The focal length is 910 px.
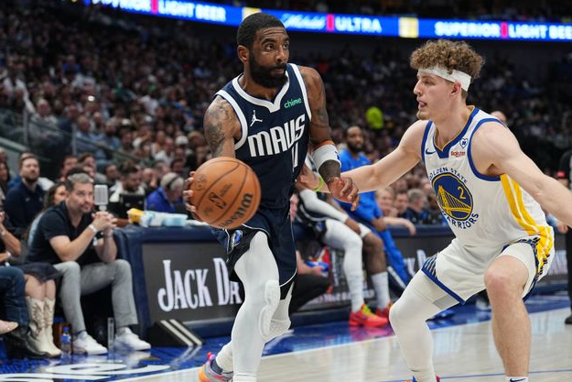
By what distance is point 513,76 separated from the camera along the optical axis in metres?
35.0

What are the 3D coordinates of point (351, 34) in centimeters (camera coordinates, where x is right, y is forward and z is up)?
(242, 3353, 574)

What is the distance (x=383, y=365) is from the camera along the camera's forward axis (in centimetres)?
675

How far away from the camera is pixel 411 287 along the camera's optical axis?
15.8 feet

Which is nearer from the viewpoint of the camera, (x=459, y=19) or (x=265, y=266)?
(x=265, y=266)

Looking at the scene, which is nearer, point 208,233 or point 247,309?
point 247,309

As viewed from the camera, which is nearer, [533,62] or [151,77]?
[151,77]

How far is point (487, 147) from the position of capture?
4355 mm

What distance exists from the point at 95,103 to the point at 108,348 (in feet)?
32.6

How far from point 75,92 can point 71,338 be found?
10.7 metres

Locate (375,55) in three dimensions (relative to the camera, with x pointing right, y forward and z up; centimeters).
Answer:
(326, 3328, 493)

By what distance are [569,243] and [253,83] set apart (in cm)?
579

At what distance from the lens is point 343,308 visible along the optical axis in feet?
33.7

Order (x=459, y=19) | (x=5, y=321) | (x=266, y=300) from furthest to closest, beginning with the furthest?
(x=459, y=19), (x=5, y=321), (x=266, y=300)

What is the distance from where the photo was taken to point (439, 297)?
478 centimetres

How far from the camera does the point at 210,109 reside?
4.50 meters

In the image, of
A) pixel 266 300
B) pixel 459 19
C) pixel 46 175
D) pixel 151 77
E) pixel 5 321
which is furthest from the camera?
pixel 459 19

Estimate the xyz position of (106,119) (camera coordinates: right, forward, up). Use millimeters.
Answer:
(-3391, 17205, 1349)

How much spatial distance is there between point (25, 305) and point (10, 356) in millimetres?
437

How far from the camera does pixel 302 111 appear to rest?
15.4 feet

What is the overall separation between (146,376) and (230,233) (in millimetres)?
2155

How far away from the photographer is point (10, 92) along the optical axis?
603 inches

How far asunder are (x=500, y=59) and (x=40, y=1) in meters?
19.1
